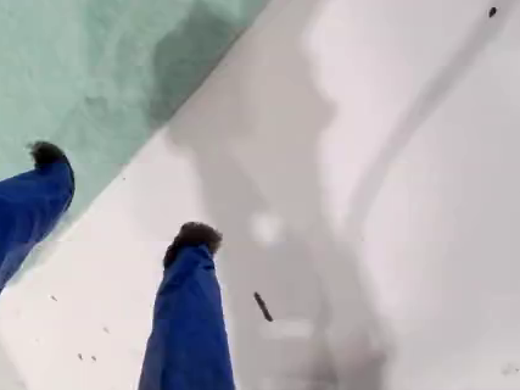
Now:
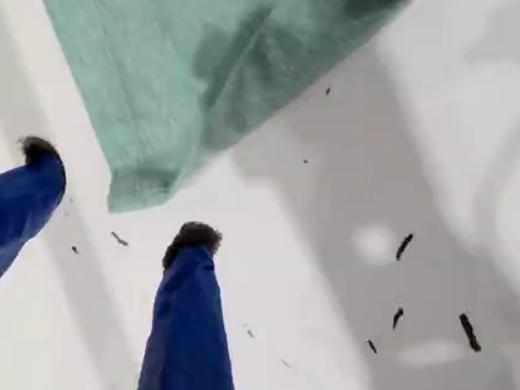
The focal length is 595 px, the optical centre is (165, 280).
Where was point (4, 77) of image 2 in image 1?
out of view
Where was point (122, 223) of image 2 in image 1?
out of view
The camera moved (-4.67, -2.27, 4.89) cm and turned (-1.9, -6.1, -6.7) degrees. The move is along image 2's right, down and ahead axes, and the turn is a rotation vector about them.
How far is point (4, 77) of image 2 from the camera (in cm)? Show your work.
In image 1: out of view, so can't triangulate
Depth ≈ 30.5 cm
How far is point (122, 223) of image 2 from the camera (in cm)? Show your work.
In image 1: out of view, so can't triangulate
Depth ≈ 29.8 cm
